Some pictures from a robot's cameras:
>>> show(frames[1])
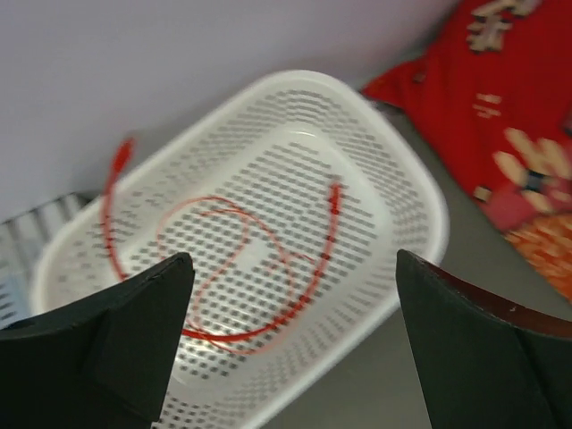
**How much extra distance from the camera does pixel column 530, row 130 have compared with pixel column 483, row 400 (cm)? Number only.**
25.7

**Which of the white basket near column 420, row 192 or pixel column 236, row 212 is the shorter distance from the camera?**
white basket near column 420, row 192

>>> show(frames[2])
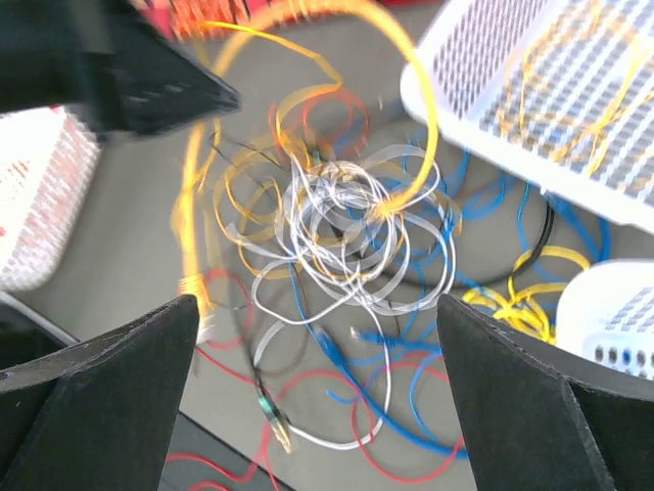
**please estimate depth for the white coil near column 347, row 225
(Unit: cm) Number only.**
42.3

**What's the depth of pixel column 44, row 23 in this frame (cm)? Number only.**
17.9

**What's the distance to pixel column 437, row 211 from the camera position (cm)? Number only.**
40.0

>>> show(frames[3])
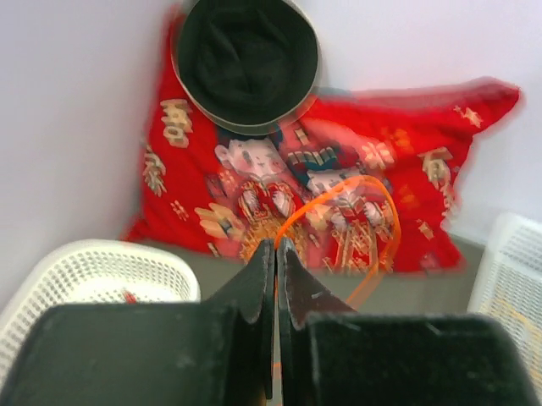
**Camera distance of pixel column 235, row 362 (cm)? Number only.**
4.3

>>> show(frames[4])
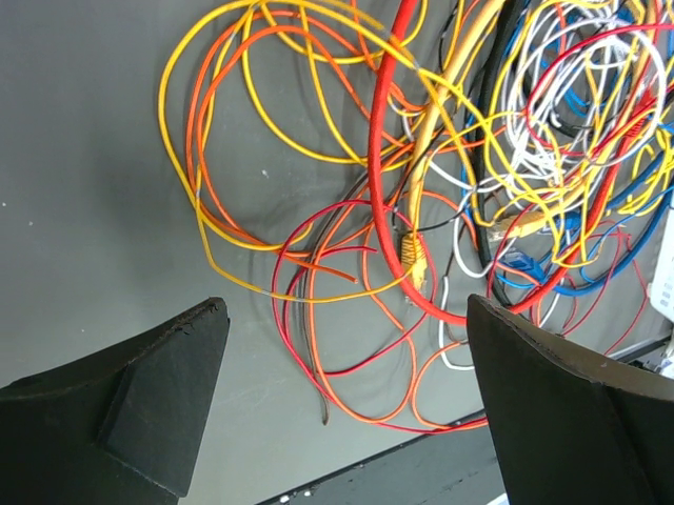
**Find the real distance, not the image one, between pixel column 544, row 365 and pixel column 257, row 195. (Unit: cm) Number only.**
12.5

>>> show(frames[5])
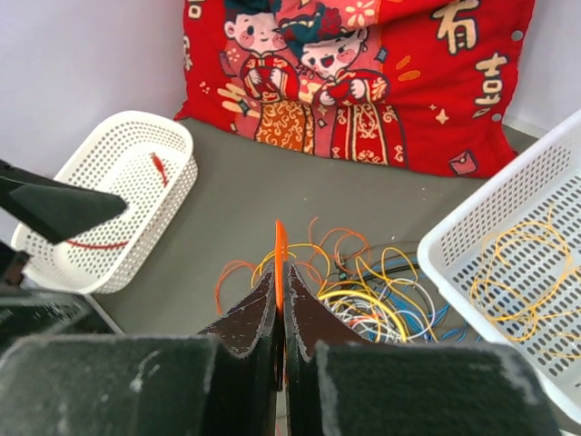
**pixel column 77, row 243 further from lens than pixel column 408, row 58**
Yes

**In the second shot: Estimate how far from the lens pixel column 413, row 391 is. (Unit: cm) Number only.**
36.5

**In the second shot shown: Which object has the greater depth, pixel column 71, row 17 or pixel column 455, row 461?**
pixel column 455, row 461

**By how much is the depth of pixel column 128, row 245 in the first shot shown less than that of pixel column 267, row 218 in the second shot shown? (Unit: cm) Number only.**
7.6

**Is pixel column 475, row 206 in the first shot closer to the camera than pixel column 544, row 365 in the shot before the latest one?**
No

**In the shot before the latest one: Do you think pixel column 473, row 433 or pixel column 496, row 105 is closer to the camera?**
pixel column 496, row 105

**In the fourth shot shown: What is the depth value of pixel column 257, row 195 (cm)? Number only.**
17.3

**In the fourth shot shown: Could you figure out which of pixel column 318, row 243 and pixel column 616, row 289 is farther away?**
pixel column 616, row 289

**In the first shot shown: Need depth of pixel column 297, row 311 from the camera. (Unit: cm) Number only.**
38.3

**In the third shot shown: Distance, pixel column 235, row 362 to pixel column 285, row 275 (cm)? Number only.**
5.6

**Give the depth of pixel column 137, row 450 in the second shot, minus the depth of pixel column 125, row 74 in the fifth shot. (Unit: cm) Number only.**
-61.3

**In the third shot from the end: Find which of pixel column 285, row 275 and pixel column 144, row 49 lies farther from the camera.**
pixel column 144, row 49

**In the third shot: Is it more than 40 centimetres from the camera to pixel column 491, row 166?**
Yes

